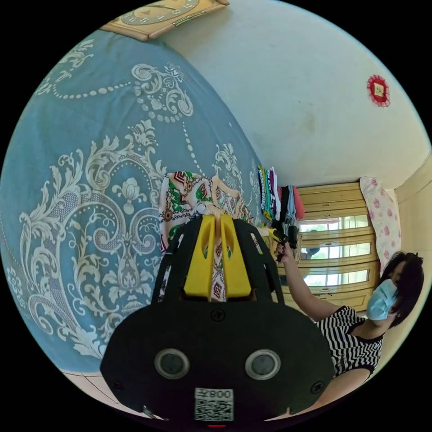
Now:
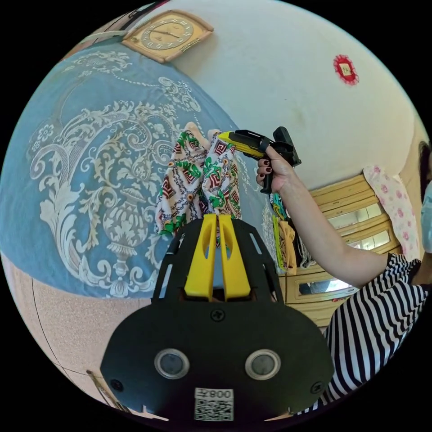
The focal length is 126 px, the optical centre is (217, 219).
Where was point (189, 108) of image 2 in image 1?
[176, 114]
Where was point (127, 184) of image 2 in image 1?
[124, 303]
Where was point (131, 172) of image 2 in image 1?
[122, 288]
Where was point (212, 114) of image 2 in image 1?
[208, 114]
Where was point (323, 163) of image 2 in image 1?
[322, 166]
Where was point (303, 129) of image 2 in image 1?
[311, 133]
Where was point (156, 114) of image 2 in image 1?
[123, 159]
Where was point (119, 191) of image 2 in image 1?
[122, 313]
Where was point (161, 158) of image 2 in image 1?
[145, 245]
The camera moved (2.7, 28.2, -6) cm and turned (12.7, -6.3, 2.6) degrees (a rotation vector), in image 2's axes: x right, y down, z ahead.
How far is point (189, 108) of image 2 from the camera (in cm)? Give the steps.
In image 1: (176, 114)
Lens distortion: too large to triangulate
Depth by eye ≈ 46.7 cm
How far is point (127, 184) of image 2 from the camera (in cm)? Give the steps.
In image 1: (124, 303)
Lens distortion: too large to triangulate
Depth by eye ≈ 21.4 cm
